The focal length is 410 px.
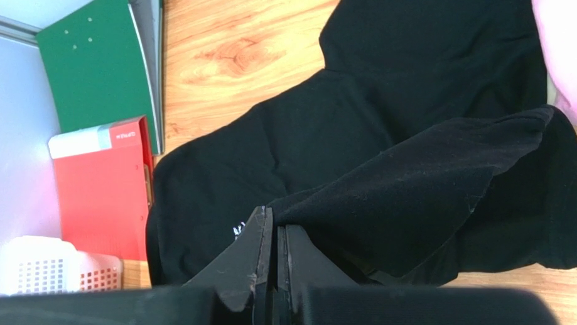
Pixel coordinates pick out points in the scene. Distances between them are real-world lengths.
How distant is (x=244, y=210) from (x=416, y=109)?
10.14 inches

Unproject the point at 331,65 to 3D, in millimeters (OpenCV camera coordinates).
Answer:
(53, -119, 500)

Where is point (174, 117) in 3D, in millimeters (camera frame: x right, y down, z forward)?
(-190, -75, 668)

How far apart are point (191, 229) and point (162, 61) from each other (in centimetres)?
30.2

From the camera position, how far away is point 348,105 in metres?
0.48

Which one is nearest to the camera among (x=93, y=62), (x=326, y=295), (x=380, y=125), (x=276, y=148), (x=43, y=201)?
(x=326, y=295)

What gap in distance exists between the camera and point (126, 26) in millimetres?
660

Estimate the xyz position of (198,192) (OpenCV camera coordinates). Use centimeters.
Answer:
(-13.2, 4.3, 58.8)

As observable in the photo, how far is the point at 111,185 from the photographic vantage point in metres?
0.73

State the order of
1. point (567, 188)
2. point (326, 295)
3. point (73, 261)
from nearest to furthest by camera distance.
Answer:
point (326, 295) < point (567, 188) < point (73, 261)

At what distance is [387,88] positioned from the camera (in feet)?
1.50

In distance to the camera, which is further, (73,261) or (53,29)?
(53,29)

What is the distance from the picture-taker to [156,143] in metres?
0.68

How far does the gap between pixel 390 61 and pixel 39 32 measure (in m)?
0.73

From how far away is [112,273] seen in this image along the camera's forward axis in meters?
0.68

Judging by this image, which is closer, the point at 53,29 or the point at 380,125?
the point at 380,125

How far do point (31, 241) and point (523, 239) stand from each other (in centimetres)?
77.1

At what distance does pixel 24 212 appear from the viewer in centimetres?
79.8

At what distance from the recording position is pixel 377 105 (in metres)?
0.46

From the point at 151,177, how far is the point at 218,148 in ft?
0.55

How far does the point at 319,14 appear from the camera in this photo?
520mm

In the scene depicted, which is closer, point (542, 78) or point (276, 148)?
point (542, 78)

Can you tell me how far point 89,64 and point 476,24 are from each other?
0.65 metres
